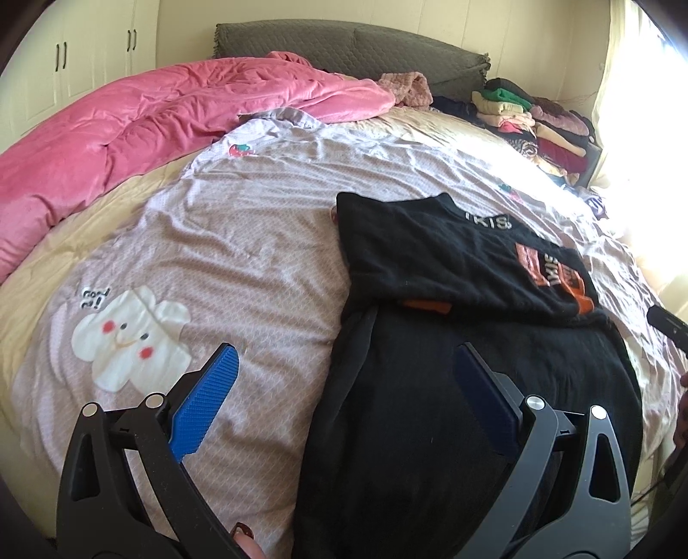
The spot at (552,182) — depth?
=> 73.2 cm
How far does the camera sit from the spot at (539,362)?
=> 18.4 cm
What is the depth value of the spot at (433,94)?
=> 157.8 cm
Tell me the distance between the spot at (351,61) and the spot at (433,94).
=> 65.7 cm
